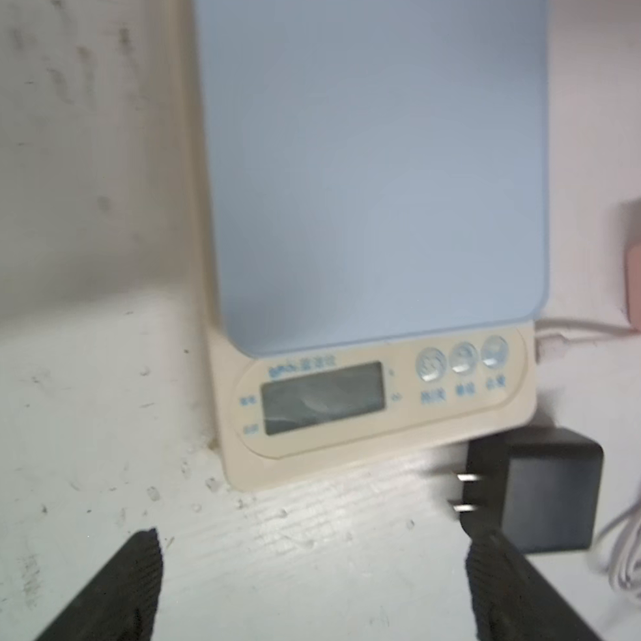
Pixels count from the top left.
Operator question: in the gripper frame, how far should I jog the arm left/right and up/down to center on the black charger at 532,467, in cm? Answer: 8.9 centimetres right / 5.2 centimetres down
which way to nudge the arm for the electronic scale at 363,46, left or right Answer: right
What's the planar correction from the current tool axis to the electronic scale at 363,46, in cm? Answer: 1.4 centimetres right / 9.3 centimetres up
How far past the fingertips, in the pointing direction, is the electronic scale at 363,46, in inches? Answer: 3.9 inches
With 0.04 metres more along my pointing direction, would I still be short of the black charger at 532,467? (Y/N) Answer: Y
